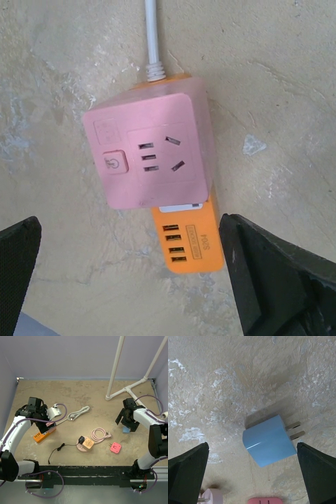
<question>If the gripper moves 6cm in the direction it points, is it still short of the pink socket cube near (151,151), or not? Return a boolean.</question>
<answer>false</answer>
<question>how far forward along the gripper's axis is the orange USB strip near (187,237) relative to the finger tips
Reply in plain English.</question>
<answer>4.0cm along the approach axis.</answer>
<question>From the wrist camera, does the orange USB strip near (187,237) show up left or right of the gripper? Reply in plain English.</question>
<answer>The orange USB strip near (187,237)? right.</answer>
